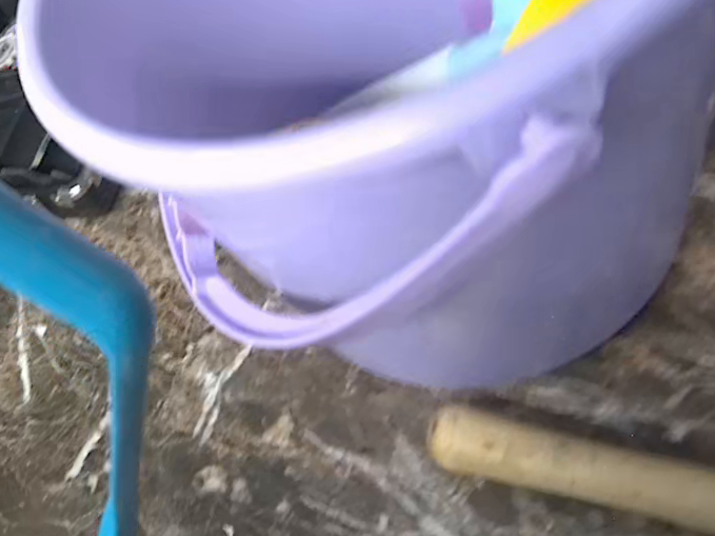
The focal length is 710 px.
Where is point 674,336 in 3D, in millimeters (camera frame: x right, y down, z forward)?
(102, 21, 298)

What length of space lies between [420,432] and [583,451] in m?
0.06

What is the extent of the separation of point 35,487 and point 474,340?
225 millimetres

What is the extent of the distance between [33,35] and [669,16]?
16.2 cm

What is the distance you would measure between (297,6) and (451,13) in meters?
0.07

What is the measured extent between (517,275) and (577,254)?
17 mm

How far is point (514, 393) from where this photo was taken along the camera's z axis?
0.30 m

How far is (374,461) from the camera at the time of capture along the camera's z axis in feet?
0.99

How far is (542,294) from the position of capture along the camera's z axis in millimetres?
239

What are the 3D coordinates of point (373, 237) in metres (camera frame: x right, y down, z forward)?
(0.002, -0.007, 0.180)

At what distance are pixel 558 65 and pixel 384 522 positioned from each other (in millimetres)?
196

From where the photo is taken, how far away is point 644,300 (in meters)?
0.30

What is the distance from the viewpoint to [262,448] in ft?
1.03

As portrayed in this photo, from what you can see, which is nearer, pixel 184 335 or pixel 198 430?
pixel 198 430

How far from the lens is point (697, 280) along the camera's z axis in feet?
1.00

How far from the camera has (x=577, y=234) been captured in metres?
0.22

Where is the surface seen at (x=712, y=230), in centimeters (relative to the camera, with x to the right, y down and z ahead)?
(12.0, -1.4, 31.3)

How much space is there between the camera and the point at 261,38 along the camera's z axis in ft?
1.05

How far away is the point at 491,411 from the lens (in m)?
0.30
